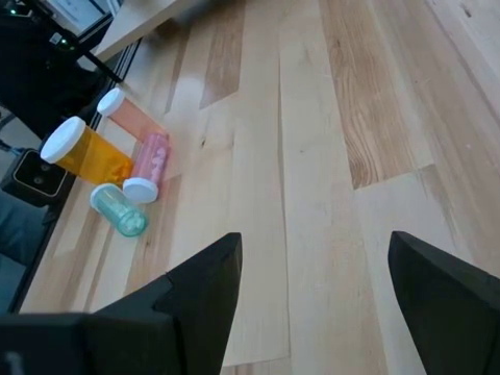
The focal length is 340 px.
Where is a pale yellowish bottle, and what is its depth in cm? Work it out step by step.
Location: (76, 149)
Opposite edges: (75, 174), (103, 139)
Span in the image = √((103 - 75)² + (174 - 139)²) = 45 px
Physical span ≈ 3.8 cm
Distance = focal length × physical span / span in the image = 340 × 3.8 / 45 = 28.7 cm
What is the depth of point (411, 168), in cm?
17.8
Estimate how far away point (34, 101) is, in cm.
130.9
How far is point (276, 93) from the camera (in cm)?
27.6
